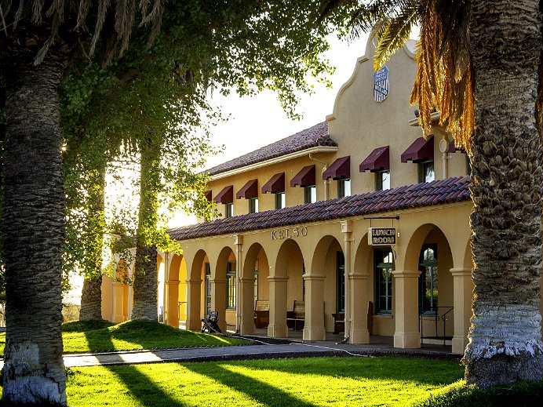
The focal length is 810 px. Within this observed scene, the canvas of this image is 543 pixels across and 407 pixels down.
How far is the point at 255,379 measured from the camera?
44.8 feet

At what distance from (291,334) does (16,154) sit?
19726mm

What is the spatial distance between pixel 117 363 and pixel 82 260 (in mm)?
2817

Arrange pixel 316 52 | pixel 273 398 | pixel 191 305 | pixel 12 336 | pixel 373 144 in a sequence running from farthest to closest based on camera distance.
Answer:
pixel 191 305 > pixel 373 144 > pixel 316 52 > pixel 273 398 > pixel 12 336

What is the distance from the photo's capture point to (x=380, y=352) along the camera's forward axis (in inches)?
740

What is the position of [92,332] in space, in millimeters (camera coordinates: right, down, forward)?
(-5708, 4122, 25817)

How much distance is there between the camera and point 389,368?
14829mm

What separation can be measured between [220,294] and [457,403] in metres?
22.0

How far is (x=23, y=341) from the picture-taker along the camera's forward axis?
939 centimetres

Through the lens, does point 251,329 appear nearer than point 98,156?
No

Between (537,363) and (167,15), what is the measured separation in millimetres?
7154

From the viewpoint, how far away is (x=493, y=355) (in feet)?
29.9

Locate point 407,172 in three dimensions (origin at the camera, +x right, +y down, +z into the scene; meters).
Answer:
(4.03, -0.91, 23.85)

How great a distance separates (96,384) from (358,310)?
10721mm

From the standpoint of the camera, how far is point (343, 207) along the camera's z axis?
23365mm

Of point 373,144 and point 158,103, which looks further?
point 373,144

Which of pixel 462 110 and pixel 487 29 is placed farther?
pixel 462 110

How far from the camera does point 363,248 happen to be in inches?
882

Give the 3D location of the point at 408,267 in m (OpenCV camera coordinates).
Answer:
(3.53, 1.64, 20.80)

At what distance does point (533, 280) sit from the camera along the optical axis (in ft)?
30.2

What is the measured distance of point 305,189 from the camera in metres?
29.5

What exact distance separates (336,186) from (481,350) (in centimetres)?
1841

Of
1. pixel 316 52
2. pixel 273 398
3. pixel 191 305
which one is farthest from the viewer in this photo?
pixel 191 305
